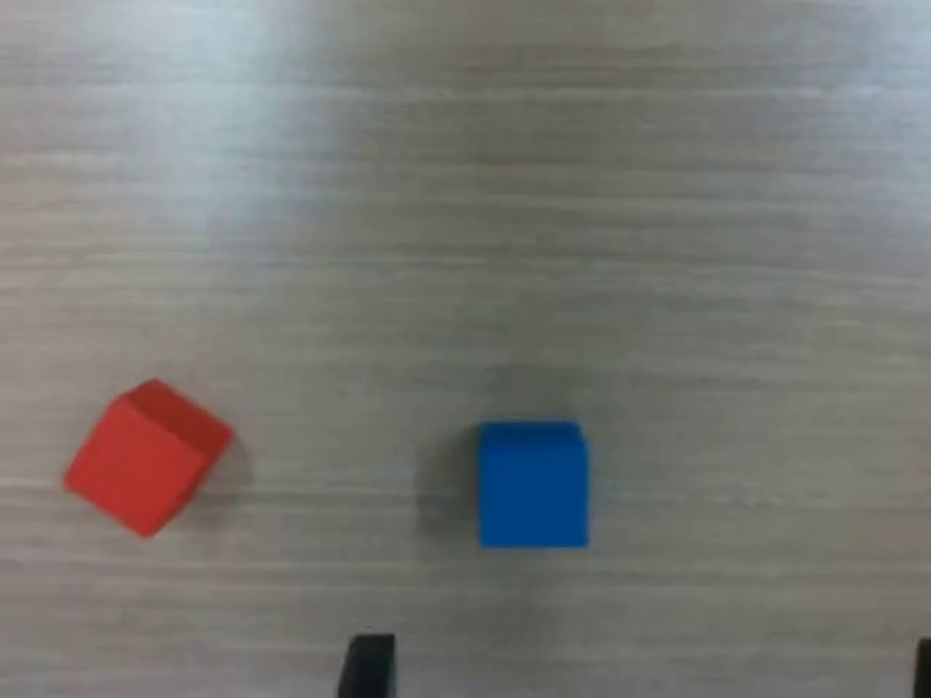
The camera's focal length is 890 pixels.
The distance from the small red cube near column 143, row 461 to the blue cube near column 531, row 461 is 9.1 centimetres.
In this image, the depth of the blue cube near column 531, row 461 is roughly 20.8 centimetres.
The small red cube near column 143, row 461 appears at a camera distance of 21.0 centimetres.
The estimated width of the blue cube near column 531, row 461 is 2.6 centimetres.
